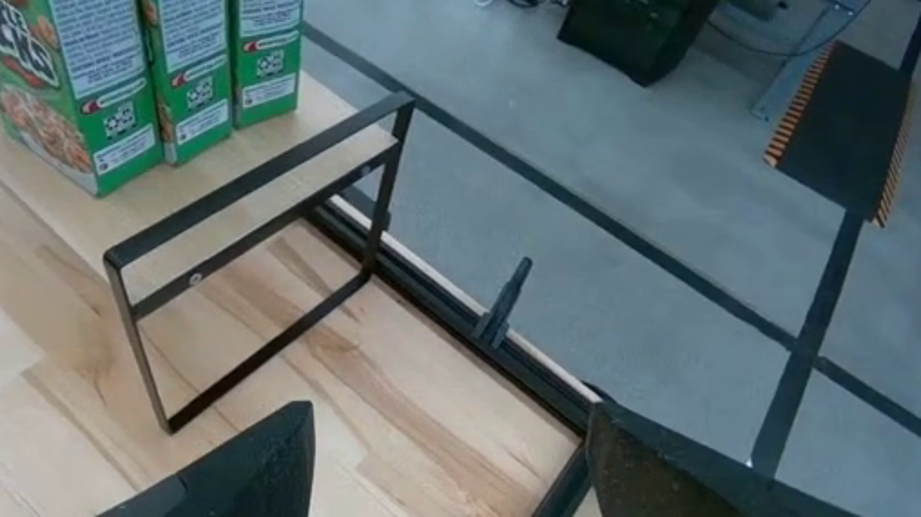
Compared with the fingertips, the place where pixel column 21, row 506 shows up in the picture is lower.
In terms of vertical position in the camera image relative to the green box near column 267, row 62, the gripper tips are further down.
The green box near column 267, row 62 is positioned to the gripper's left.
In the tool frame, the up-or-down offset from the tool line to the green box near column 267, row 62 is 8.0 centimetres up.
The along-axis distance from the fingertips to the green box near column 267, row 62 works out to 26.0 centimetres.
